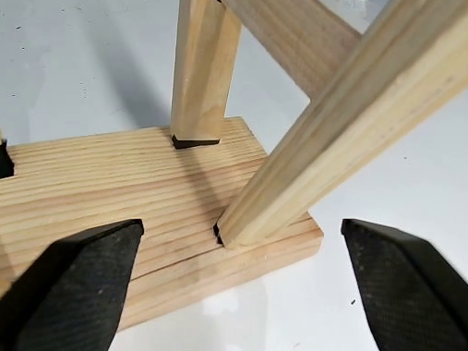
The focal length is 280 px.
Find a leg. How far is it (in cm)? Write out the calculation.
Location: (209, 29)
Opposite edges: (175, 59), (234, 63)
Span in the image = √((234 - 175)² + (63 - 59)²) = 59 px
True span ≈ 3.7 cm
Depth = focal length · true span / span in the image = 280 · 3.7 / 59 = 17.6 cm
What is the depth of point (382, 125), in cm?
8.5
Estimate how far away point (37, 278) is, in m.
0.061
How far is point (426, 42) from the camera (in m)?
0.065
